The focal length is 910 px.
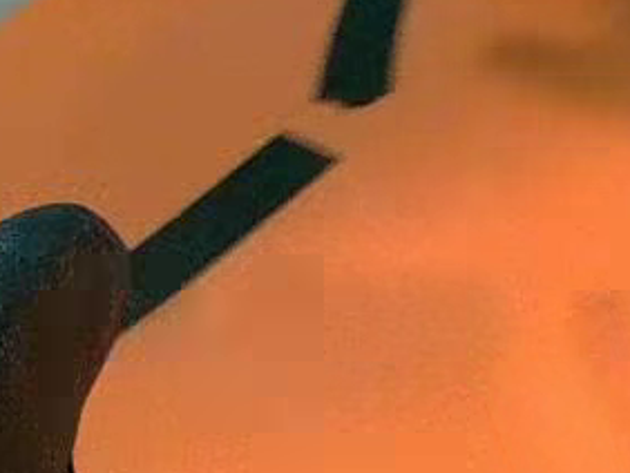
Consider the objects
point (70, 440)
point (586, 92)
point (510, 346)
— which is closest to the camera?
point (70, 440)

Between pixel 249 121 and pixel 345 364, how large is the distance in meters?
0.071

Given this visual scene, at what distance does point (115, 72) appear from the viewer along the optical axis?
217 millimetres

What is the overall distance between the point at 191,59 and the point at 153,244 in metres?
0.059

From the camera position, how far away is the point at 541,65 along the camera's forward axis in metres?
0.192

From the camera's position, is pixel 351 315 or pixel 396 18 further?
pixel 396 18

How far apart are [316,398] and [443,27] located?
0.102m

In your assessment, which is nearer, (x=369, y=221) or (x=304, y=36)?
(x=369, y=221)

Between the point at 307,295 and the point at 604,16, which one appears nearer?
the point at 307,295

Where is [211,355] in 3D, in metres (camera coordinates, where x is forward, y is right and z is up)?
(0.156, -0.018, -0.020)

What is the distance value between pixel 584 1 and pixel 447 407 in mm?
109

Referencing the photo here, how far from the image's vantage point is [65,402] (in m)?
0.088

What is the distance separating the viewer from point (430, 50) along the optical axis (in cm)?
20.4

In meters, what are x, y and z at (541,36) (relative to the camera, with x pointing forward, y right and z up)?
(0.198, 0.050, 0.044)

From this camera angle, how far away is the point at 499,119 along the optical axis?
0.604 ft

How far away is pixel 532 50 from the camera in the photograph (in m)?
0.196

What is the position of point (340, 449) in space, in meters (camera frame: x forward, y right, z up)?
(0.137, 0.004, -0.032)

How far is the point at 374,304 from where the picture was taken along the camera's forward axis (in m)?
0.158

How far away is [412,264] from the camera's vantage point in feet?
0.534

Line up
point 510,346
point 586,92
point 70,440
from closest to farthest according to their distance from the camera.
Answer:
point 70,440 → point 510,346 → point 586,92

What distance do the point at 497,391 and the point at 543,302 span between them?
1.9cm

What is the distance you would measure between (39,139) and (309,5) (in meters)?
0.073

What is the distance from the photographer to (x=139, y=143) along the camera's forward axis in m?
0.200
